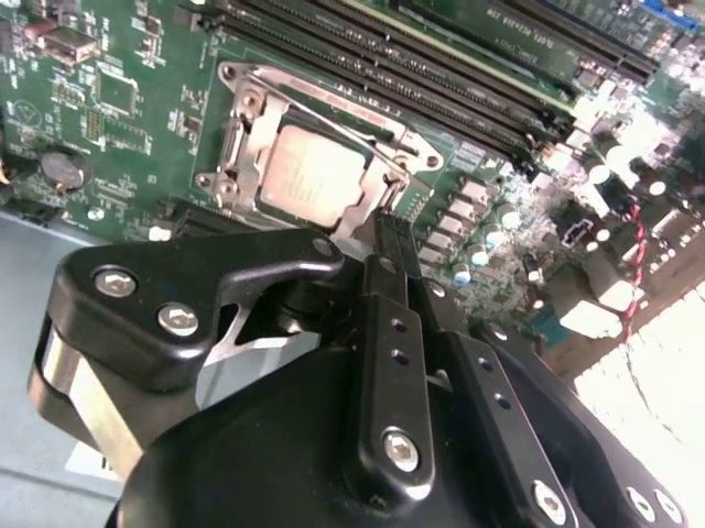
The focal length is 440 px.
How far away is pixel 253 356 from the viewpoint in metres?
0.23

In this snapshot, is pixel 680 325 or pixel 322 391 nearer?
pixel 322 391

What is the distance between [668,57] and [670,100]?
0.02m

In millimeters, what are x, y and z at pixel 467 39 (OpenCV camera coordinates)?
(41, -78, 153)

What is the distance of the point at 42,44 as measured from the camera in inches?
6.54

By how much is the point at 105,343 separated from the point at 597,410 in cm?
21.6

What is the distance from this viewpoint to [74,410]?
0.08 meters

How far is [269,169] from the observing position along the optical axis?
0.20 meters

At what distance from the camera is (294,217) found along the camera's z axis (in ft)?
0.70

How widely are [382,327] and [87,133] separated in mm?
188

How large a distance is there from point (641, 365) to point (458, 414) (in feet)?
0.51

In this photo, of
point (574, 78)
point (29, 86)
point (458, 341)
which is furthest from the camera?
point (29, 86)

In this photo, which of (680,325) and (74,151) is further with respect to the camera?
(74,151)

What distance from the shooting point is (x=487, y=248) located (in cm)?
22.1

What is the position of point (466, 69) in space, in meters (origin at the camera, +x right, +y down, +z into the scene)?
(0.044, -0.073, 0.166)

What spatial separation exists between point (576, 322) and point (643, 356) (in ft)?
0.10

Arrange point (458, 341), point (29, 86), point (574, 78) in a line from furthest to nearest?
point (29, 86) > point (574, 78) > point (458, 341)

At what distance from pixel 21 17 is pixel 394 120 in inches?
6.14

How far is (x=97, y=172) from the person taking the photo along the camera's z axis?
21.7 centimetres

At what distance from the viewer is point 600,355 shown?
0.21 meters

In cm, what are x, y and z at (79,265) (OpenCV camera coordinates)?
(-4.6, 0.1, 7.3)

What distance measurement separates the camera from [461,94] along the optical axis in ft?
0.57
